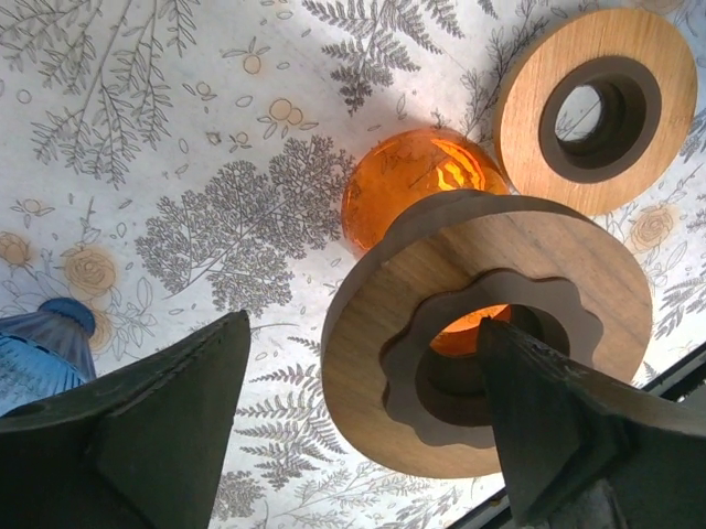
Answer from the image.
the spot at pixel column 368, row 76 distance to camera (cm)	23.4
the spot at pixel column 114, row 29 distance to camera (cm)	21.8
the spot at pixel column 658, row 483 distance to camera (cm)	5.6
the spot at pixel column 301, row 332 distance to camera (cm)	30.1
